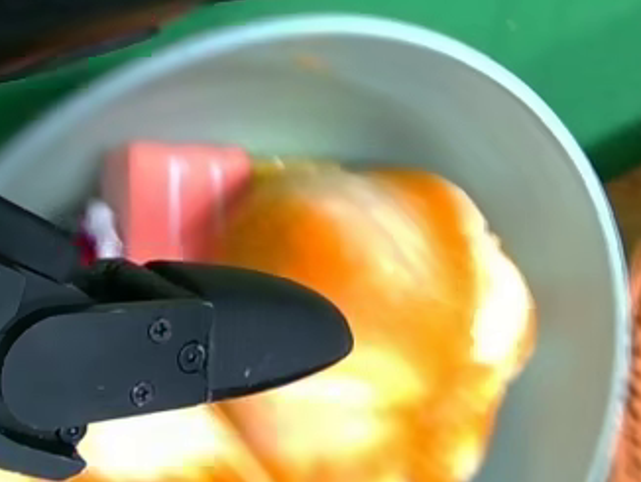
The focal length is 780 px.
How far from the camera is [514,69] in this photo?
0.302 meters

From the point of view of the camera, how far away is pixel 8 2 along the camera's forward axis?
75 mm

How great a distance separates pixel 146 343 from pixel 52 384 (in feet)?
0.051

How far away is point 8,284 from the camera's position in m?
0.102

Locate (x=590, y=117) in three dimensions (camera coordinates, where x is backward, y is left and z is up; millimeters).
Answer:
(-329, -110, 51)

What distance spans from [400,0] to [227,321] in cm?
17.5

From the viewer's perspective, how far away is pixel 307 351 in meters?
0.146

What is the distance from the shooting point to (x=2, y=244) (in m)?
0.106

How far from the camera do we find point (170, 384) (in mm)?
122

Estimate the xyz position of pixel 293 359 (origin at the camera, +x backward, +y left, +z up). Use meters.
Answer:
(-0.144, 0.005, -0.022)

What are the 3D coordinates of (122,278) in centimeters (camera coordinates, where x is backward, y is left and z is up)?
(-12.1, 3.2, -0.6)

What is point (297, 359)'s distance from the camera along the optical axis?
0.145 metres

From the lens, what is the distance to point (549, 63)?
310mm

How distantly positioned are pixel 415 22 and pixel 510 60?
4.7 cm

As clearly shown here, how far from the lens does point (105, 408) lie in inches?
4.53
